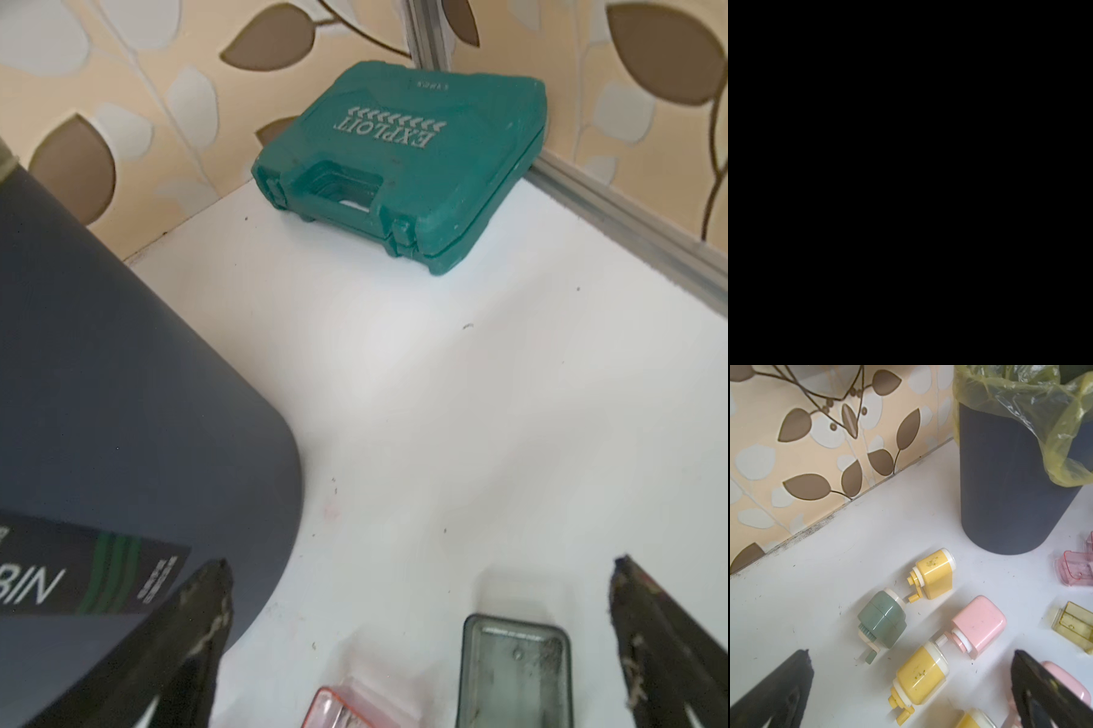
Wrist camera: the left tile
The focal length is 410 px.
left or right from the fingertips to the grey-green tray at (514, 668) ... Right
the grey-green tray at (514, 668) approach depth from fingertips ... 5.4cm
Aim at the grey-green tray at (514, 668) image vertical direction ... Down
